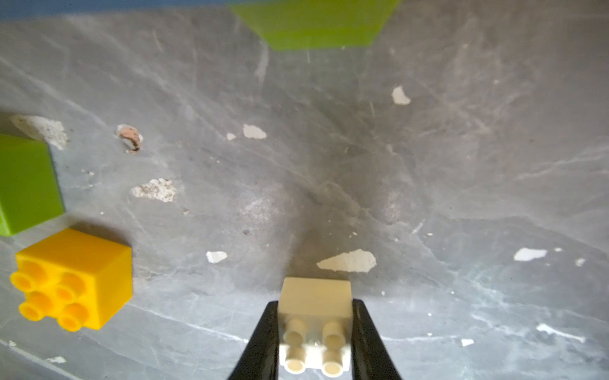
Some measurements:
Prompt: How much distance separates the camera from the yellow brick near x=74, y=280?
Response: 8.8 cm.

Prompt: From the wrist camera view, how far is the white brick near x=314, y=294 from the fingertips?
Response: 0.9 cm.

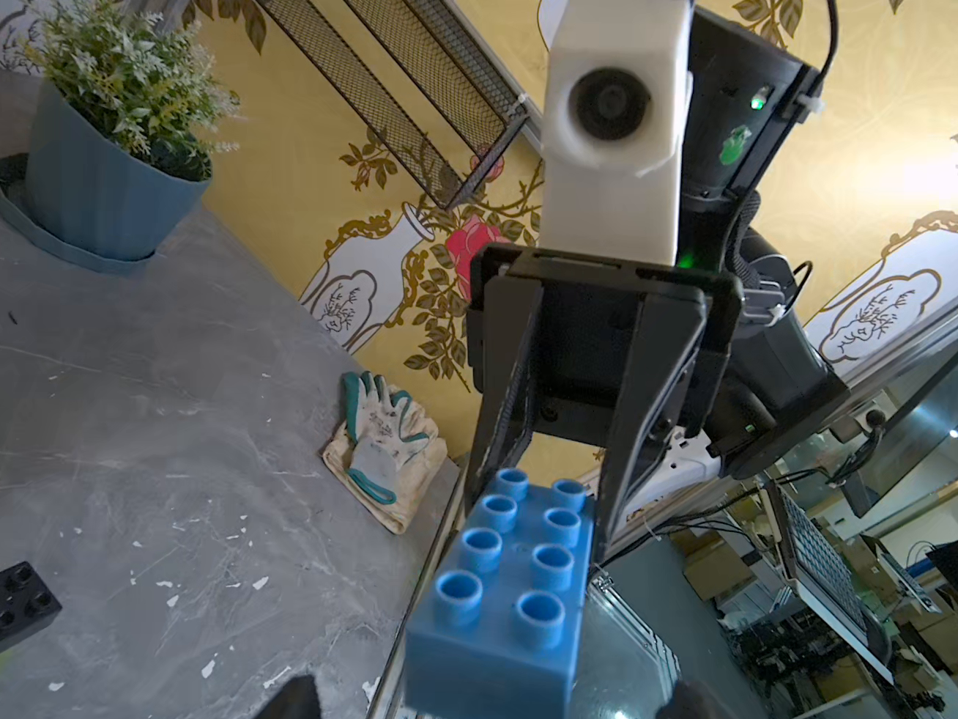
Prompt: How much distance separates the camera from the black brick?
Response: 24.5 cm.

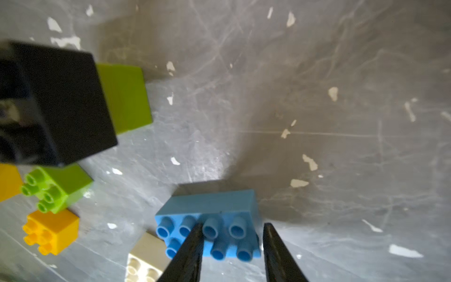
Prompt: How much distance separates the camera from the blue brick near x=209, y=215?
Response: 9.0 cm.

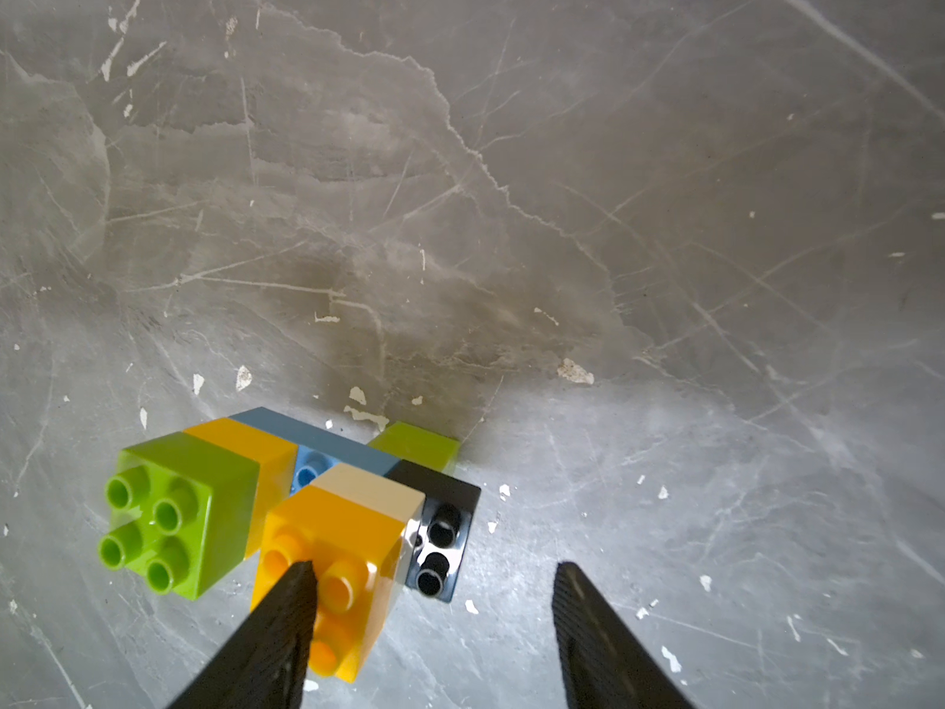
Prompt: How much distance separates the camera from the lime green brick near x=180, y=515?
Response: 10.4 cm.

